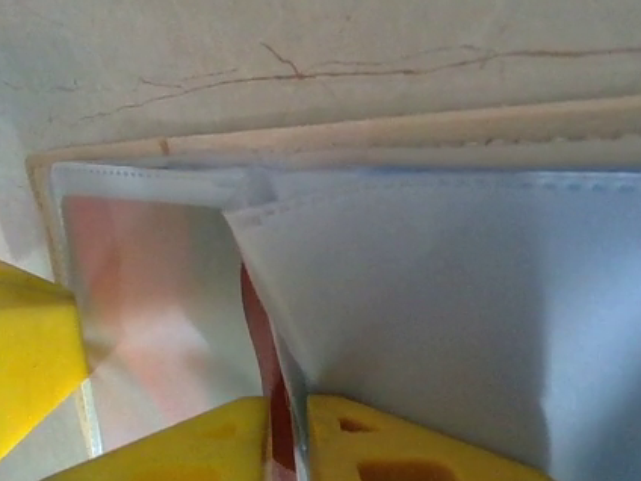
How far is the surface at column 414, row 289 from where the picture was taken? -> Depth: 7.7 cm.
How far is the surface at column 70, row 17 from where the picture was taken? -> Depth: 11.0 cm.
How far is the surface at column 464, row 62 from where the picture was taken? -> Depth: 6.4 cm.
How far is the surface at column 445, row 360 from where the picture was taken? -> Depth: 7.7 cm.
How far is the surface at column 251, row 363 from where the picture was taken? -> Depth: 10.5 cm.
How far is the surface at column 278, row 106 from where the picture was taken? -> Depth: 8.3 cm.
